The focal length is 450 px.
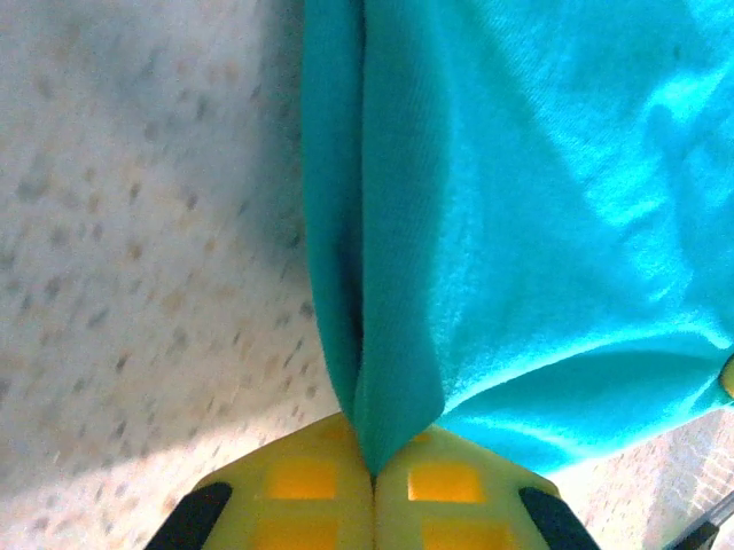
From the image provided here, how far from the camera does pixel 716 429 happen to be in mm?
312

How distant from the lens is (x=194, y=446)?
0.093 m

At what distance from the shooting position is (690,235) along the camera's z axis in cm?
15.3

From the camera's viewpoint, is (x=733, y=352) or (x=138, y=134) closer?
(x=138, y=134)

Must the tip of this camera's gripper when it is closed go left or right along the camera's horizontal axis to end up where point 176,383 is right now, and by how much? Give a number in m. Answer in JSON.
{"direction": "left", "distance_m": 0.038}

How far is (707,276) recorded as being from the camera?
162 mm

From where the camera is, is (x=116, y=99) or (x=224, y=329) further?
(x=224, y=329)

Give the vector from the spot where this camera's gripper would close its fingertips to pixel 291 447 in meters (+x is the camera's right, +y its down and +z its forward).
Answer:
(-0.014, -0.005, -0.019)

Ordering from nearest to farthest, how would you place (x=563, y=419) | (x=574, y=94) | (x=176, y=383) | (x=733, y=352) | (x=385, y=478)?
(x=385, y=478) → (x=176, y=383) → (x=574, y=94) → (x=563, y=419) → (x=733, y=352)

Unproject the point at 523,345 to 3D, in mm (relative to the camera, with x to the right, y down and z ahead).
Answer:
(41, 19, 118)

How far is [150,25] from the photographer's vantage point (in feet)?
0.213

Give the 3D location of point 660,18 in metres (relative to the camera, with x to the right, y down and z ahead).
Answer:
(0.078, -0.068, 0.117)

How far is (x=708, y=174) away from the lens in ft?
0.489

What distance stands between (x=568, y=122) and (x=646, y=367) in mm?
100

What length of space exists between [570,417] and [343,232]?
108mm

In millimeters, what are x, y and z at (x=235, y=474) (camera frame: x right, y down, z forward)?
(-19, 30, 66)

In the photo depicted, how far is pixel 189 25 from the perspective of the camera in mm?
68

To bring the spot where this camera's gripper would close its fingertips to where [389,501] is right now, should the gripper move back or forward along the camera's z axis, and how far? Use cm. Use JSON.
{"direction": "back", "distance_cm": 3.4}

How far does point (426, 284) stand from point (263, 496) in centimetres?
4.9

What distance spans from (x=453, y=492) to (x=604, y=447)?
116 mm

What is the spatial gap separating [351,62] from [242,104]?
21mm

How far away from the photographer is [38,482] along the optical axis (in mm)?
79

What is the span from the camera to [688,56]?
0.127 meters

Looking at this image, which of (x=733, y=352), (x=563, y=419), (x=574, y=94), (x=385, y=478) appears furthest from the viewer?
(x=733, y=352)

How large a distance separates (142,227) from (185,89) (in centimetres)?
2.3

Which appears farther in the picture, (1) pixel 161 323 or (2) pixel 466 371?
(2) pixel 466 371

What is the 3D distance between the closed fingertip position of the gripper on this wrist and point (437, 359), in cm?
2.2
